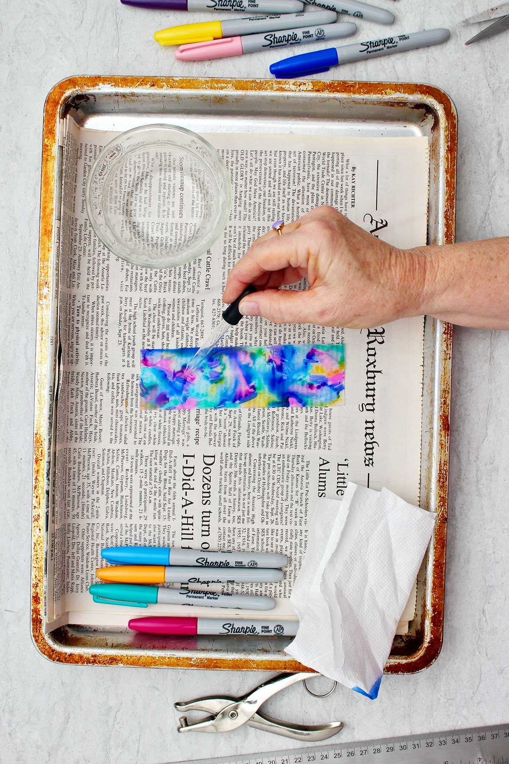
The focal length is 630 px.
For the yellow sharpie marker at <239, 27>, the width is 1.2 cm.
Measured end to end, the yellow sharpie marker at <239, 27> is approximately 13.6 cm.
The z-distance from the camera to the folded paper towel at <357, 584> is 46.2 cm.
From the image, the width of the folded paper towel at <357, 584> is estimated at 8.1 cm.
